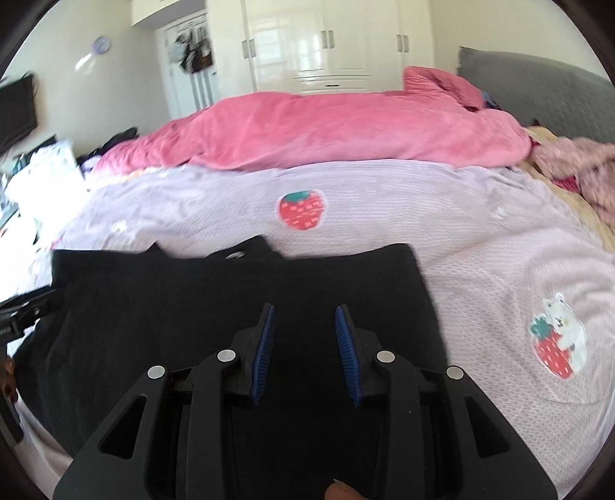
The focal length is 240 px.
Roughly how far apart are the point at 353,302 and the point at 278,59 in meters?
2.615

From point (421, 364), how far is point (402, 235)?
0.138 m

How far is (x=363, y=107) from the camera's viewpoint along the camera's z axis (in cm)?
33.2

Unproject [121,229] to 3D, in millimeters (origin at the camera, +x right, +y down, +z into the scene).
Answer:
(-309, -39, 305)

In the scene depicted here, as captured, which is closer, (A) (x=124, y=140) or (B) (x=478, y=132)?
(B) (x=478, y=132)

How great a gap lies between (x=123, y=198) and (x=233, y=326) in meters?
0.457

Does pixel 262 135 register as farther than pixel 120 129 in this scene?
No

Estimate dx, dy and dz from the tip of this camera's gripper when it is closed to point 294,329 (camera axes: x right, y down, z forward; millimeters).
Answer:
(-9, 16, 28)

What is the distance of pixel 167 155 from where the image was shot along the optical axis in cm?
51.1

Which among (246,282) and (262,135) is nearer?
(246,282)

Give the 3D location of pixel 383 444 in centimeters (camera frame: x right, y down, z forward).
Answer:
(2.0, 5.0, 4.4)

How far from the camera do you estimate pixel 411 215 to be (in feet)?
0.810

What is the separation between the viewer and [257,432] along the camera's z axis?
0.105 m

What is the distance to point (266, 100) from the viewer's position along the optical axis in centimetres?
39.8

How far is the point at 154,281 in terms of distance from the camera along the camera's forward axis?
0.197m

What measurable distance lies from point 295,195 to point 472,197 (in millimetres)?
262

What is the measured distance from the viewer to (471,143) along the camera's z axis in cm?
33.0

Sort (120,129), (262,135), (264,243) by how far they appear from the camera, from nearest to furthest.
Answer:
(264,243)
(262,135)
(120,129)

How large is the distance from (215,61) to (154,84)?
42.88 inches

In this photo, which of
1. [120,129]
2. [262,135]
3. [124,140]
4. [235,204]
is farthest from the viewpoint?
[120,129]

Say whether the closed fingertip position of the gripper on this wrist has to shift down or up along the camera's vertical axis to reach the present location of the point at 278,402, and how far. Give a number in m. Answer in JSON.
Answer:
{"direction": "down", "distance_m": 0.054}

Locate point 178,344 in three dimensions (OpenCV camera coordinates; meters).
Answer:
(-0.098, 0.070, 0.153)

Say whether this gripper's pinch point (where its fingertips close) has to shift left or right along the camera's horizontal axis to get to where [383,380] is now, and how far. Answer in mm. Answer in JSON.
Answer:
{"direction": "right", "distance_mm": 25}

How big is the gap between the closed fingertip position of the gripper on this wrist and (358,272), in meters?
0.069

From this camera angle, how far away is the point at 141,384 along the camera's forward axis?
5.5 cm

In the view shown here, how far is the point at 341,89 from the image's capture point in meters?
2.035

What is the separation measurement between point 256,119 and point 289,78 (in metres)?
2.221
